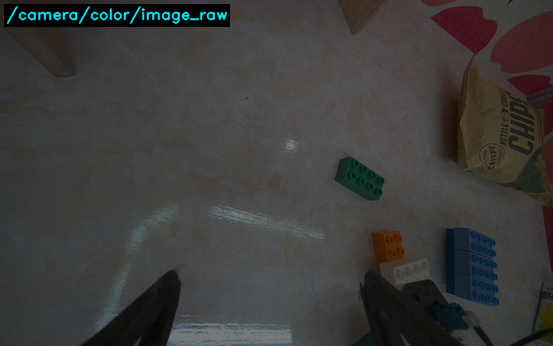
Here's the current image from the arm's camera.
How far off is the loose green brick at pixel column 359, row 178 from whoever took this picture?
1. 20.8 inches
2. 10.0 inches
2. 10.0 inches
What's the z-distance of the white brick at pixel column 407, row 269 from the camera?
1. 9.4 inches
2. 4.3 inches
1. 9.4 inches
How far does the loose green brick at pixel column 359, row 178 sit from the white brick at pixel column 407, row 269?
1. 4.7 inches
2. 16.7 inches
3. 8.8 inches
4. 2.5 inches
1. 4.7 inches
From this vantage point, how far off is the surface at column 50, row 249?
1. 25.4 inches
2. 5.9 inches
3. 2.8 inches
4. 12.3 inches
2. 5.9 inches
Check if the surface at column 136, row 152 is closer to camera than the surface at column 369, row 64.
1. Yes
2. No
1. Yes
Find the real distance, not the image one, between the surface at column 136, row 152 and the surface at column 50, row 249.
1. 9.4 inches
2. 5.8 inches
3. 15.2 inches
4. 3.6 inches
4. 3.6 inches
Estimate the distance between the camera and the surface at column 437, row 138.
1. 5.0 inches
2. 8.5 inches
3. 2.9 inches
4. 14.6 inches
4. 14.6 inches
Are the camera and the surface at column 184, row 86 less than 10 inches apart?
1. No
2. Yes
2. Yes
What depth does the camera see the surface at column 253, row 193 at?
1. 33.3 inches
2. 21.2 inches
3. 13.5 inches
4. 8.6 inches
4. 8.6 inches
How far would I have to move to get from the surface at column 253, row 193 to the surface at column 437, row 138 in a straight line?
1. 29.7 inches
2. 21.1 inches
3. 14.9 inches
3. 14.9 inches
